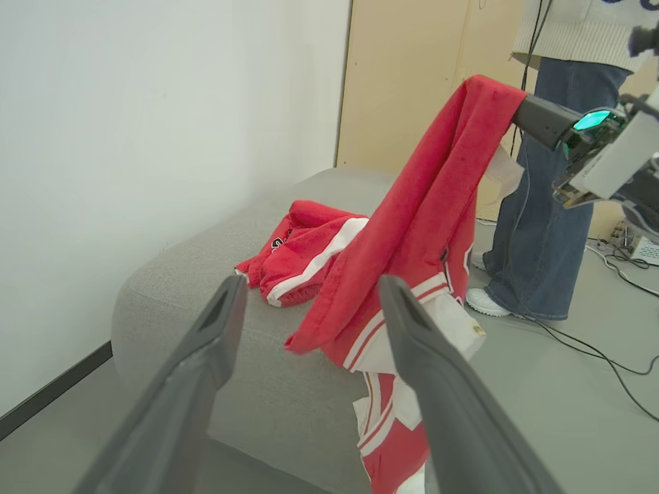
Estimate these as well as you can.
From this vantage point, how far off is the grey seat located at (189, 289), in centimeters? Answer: 50.1 centimeters
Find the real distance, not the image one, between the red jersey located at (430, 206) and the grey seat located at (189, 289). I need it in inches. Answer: 15.0 inches
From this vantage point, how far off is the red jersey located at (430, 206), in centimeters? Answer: 27.7 centimeters
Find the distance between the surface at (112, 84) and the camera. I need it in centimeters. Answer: 64.7 centimeters
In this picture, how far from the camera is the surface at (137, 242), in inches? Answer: 31.9 inches
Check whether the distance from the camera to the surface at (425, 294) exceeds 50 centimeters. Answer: no
